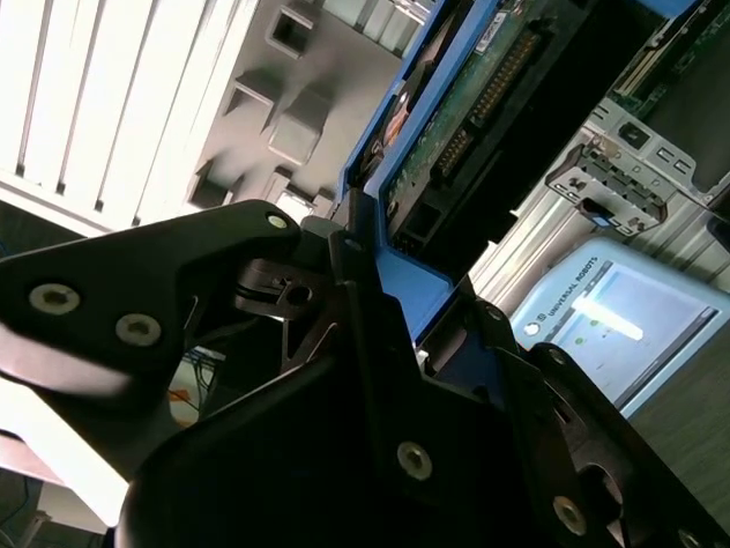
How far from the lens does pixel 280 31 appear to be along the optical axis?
1.187 feet

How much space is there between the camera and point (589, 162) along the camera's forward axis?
322mm

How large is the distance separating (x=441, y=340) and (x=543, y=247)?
0.411 meters

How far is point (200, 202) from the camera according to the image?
0.435 metres

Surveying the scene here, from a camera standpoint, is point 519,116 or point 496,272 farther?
point 496,272

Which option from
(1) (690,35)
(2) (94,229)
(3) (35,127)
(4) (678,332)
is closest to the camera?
(1) (690,35)

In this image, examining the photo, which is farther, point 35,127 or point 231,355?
point 231,355

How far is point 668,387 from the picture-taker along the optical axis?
1.793 metres

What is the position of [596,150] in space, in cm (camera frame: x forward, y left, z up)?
(32.3, -16.5, 8.8)

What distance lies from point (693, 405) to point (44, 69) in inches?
89.54

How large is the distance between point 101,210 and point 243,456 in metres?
0.506

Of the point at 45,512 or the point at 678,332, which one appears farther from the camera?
the point at 45,512

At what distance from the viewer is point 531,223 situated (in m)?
0.486

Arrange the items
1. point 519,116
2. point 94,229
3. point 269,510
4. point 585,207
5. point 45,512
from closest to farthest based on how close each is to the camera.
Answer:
point 269,510 < point 519,116 < point 585,207 < point 94,229 < point 45,512

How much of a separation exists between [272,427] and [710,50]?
18.93 inches

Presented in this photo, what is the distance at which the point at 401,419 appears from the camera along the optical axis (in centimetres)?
7.2

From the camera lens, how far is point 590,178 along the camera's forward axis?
0.323m

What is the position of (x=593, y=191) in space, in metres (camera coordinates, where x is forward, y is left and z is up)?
(0.332, -0.166, 0.060)

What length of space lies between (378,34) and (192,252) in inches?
14.62

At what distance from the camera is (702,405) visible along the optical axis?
1831 mm

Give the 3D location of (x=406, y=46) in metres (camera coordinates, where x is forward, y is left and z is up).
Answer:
(0.399, -0.036, 0.200)

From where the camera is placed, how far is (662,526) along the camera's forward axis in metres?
0.082
